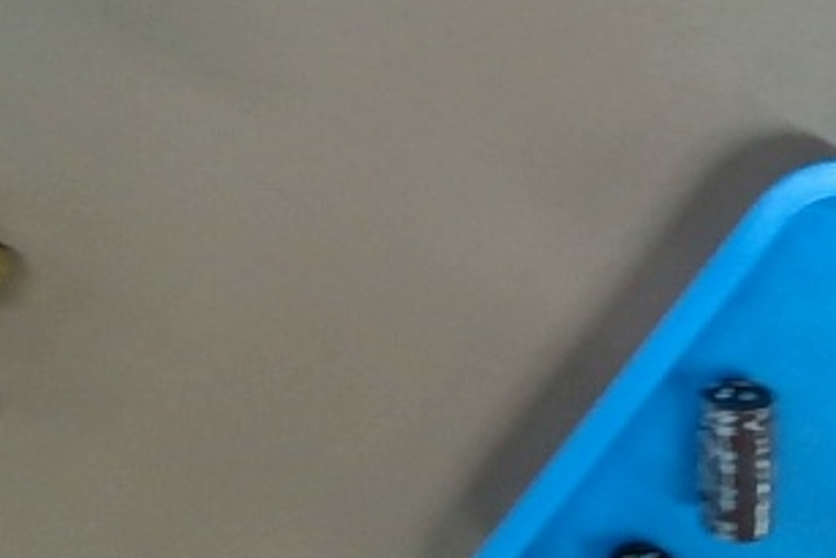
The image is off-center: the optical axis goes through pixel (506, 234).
Camera-frame coordinates of the capacitor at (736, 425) (x right, y up, z backward), in cm?
(9.0, -7.5, -41.6)
